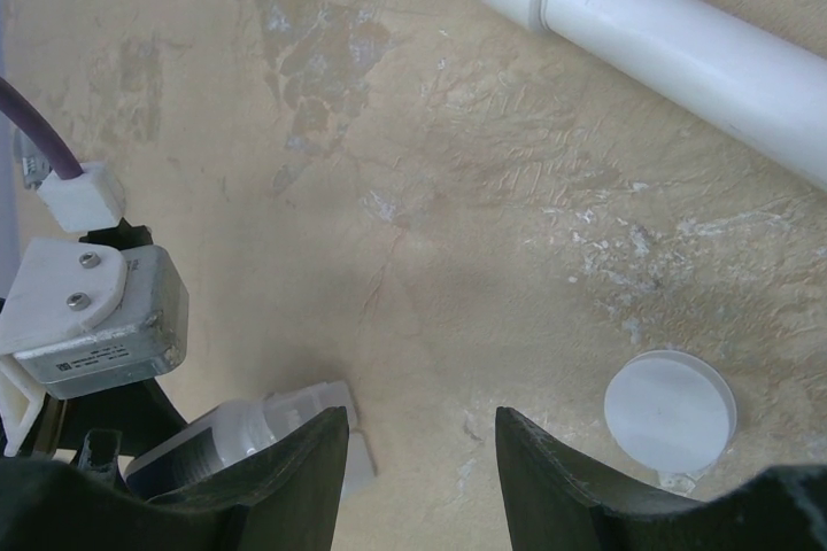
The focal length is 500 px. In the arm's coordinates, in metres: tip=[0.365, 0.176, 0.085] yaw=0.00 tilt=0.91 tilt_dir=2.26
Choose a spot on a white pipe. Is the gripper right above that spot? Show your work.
White pipe: at (783, 100)
Spot straight below the gripper: (532, 358)
Error right in the picture ≈ 0.082 m
Error up in the picture ≈ 0.083 m
Picture right, in the arm's axes = (cos(yaw), sin(yaw)) = (cos(0.00), sin(0.00)) = (1.000, 0.000)
Picture up, in the arm's axes = (-sin(yaw), cos(yaw)) = (0.000, 1.000)
Move = error right · picture right + error up · picture up = 0.082 · (1.000, 0.000) + 0.083 · (0.000, 1.000) = (0.082, 0.083) m
Goal = tip + move = (0.365, 0.176) + (0.082, 0.083) = (0.447, 0.259) m
Distance to move = √(0.082² + 0.083²) = 0.117 m
Lined up (within 0.02 m)? 0.117 ≥ 0.02, so no
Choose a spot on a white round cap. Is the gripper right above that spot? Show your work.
White round cap: at (669, 408)
Spot straight below the gripper: (532, 358)
Error right in the picture ≈ 0.054 m
Error up in the picture ≈ -0.007 m
Picture right, in the arm's axes = (cos(yaw), sin(yaw)) = (cos(0.00), sin(0.00)) = (1.000, 0.000)
Picture up, in the arm's axes = (-sin(yaw), cos(yaw)) = (0.000, 1.000)
Move = error right · picture right + error up · picture up = 0.054 · (1.000, 0.000) + (-0.007) · (0.000, 1.000) = (0.054, -0.007) m
Goal = tip + move = (0.365, 0.176) + (0.054, -0.007) = (0.419, 0.169) m
Distance to move = √(0.054² + (-0.007)²) = 0.054 m
Lined up (within 0.02 m)? 0.054 ≥ 0.02, so no
